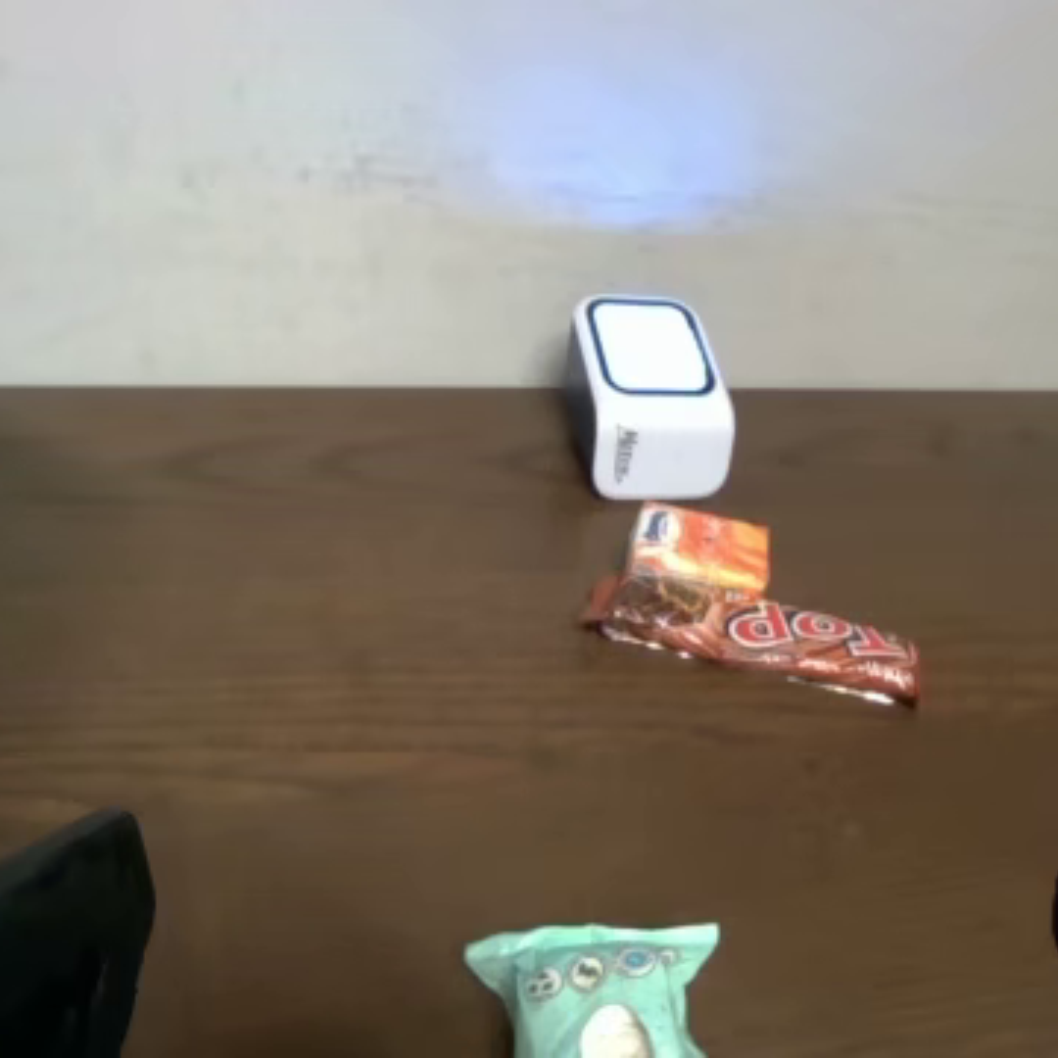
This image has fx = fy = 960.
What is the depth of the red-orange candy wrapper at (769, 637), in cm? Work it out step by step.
Real span ≈ 16.8 cm
Endpoints: (592, 595), (915, 672)
Apparent span = √((915 − 592)² + (672 − 595)²) = 332 px
Distance from the camera = focal length × real span / apparent span = 960 × 16.8 / 332 = 48.6 cm
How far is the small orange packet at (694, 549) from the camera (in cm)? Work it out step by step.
Real span ≈ 7.6 cm
Endpoints: (634, 536), (769, 565)
Apparent span = √((769 − 634)² + (565 − 536)²) = 138 px
Distance from the camera = focal length × real span / apparent span = 960 × 7.6 / 138 = 52.9 cm
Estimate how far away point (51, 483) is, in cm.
51.8
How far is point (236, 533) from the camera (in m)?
0.507
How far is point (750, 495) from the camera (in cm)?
61.7
